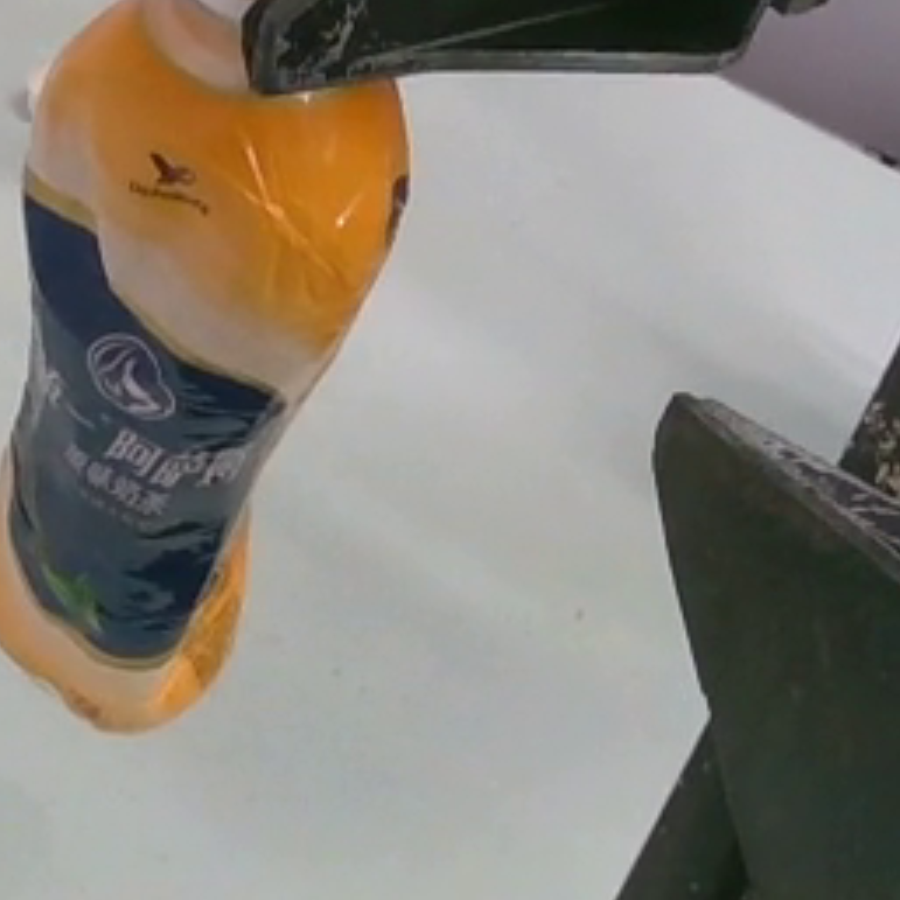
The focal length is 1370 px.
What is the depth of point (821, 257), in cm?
68.4
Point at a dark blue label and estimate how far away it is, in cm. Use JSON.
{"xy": [138, 446], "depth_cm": 24.0}
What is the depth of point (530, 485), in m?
0.539
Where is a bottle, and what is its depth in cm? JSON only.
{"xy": [208, 218], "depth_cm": 20.2}
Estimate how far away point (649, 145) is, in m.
0.722
